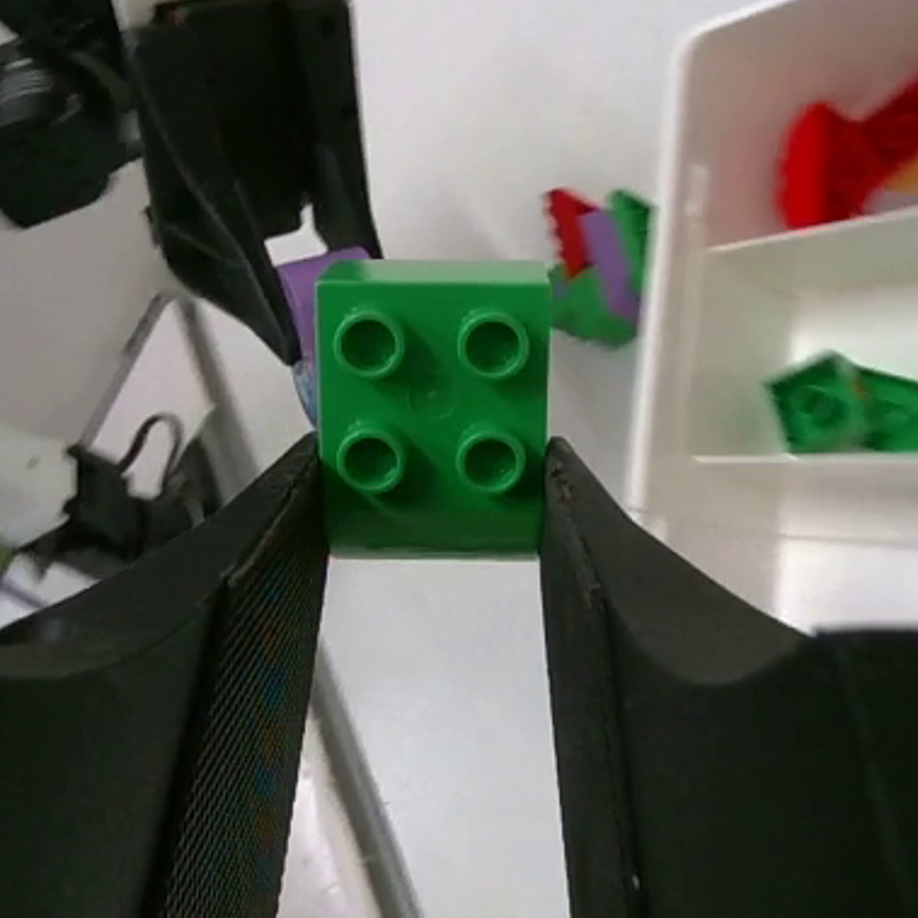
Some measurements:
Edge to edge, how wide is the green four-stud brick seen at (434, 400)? 1.2 inches
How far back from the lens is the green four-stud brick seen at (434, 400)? 5.0 inches
